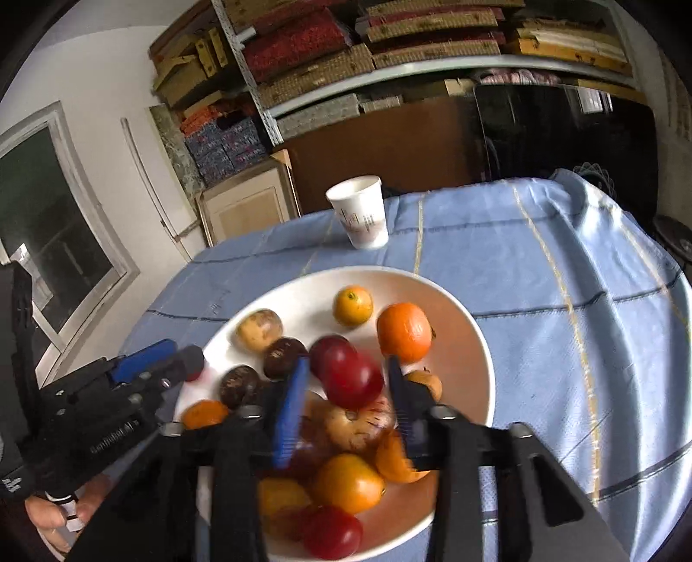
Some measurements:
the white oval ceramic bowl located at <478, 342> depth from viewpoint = 15.8 centimetres
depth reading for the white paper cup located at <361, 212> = 32.0 centimetres
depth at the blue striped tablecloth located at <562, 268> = 21.2 centimetres
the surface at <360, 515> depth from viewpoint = 11.4 centimetres
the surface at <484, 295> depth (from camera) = 22.9 centimetres
